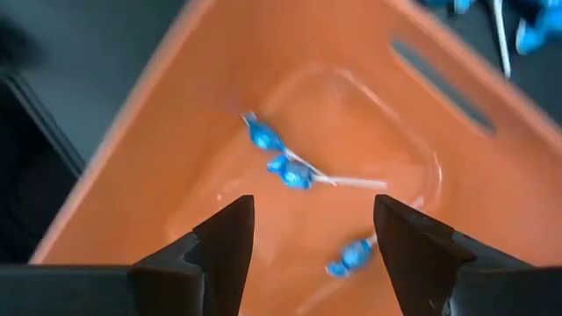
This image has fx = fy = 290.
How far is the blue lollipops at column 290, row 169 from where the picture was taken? 22.0 cm
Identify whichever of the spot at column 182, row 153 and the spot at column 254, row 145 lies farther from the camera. the spot at column 254, row 145
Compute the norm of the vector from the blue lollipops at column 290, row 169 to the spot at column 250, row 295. 12.9 cm
